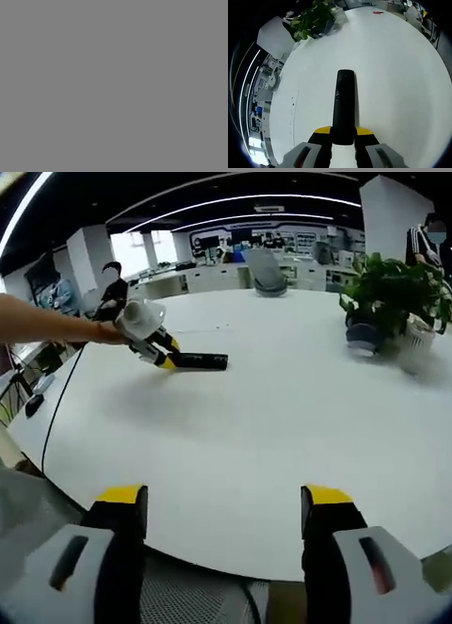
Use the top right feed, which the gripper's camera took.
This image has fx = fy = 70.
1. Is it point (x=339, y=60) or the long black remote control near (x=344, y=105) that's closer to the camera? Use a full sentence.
Weighing point (x=339, y=60) against the long black remote control near (x=344, y=105) for camera distance, the nearer is the long black remote control near (x=344, y=105).
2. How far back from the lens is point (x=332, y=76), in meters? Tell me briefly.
Point (x=332, y=76) lies at roughly 0.200 meters from the camera.
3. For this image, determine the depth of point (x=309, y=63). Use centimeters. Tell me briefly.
Point (x=309, y=63) has a depth from the camera of 28.9 centimeters.
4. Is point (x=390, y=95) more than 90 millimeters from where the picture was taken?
Yes.
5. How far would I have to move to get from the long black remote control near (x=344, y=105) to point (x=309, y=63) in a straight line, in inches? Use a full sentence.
As the crow flies, the long black remote control near (x=344, y=105) to point (x=309, y=63) is 10.5 inches.
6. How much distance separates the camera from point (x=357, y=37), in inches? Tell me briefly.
The z-distance from the camera to point (x=357, y=37) is 8.9 inches.
